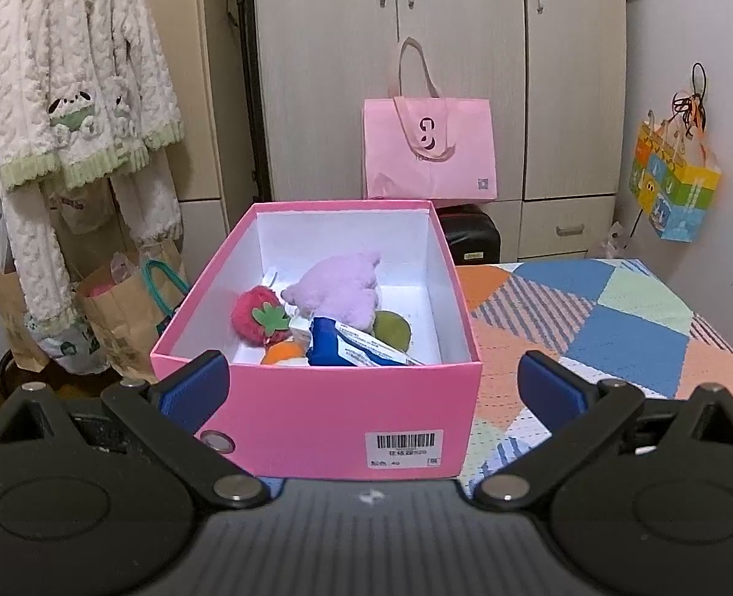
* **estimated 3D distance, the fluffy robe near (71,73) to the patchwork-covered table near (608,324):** 102.9 centimeters.
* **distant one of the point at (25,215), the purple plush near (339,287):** The point at (25,215).
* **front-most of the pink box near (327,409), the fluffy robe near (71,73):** The pink box.
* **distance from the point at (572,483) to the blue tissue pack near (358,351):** 25.6 centimeters.
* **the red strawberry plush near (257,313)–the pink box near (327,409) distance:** 17.5 centimeters.
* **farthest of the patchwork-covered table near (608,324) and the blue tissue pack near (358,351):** The patchwork-covered table.
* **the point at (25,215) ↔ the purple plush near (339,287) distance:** 76.2 centimeters.
